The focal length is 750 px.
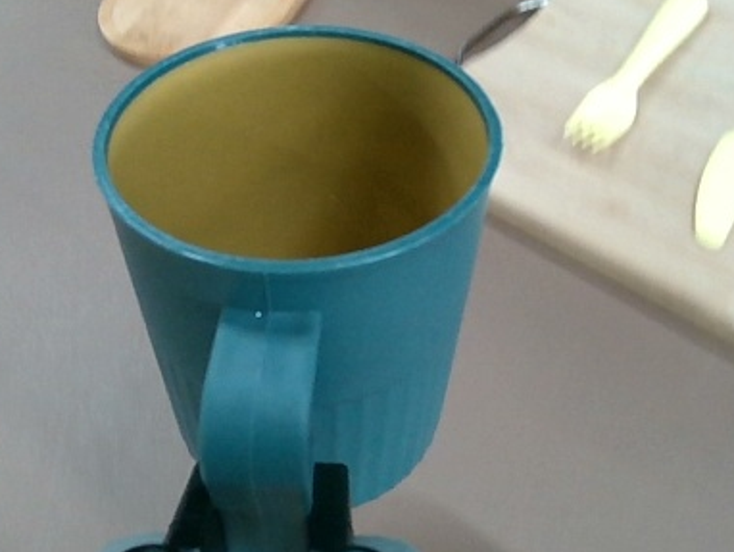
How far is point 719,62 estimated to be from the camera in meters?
0.411

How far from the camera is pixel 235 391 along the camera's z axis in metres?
0.118

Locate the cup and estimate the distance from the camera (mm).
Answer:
(300, 227), 199 mm

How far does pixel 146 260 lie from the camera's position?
0.132 m

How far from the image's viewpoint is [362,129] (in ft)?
0.600

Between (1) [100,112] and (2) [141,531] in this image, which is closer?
(2) [141,531]

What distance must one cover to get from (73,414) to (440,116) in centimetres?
22.5

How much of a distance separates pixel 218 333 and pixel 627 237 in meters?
0.256

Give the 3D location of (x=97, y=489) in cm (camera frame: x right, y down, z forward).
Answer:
(-10.8, 8.5, 29.1)

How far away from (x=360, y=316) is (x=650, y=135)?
0.293 meters

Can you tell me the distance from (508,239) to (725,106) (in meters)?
0.137

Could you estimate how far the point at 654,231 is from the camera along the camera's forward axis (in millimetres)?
339

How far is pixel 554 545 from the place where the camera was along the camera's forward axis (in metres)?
0.272

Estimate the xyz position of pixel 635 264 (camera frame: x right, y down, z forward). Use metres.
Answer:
(0.115, -0.005, 0.329)

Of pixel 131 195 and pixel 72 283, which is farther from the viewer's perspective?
pixel 72 283

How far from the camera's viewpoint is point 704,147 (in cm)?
37.1

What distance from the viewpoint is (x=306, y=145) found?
0.187 meters

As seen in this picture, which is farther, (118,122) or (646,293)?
(646,293)
